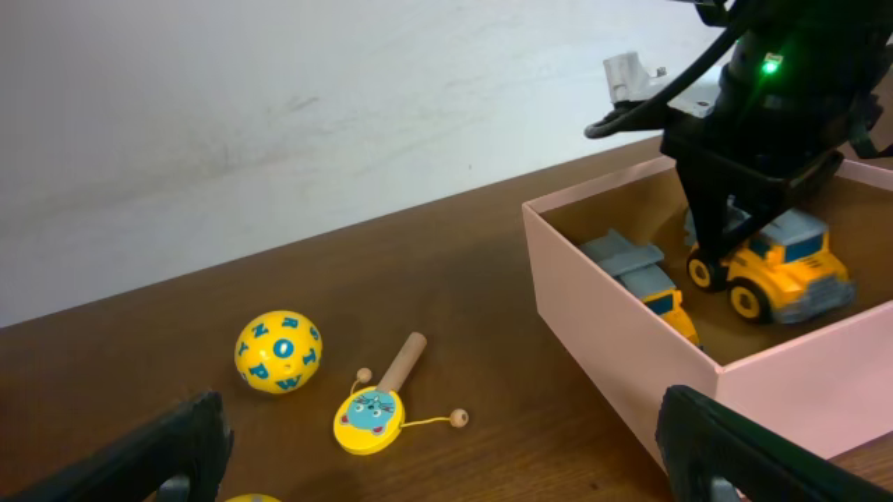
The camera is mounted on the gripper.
(1) Going by the picture, should the one-eyed yellow ball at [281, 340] be shifted right or left to make it more off-centre?
(A) left (B) right
Solution: A
(2) For a narrow frame that holds only half the photo, right or left, which half should go in so the one-eyed yellow ball is included?
(A) left (B) right
Solution: A
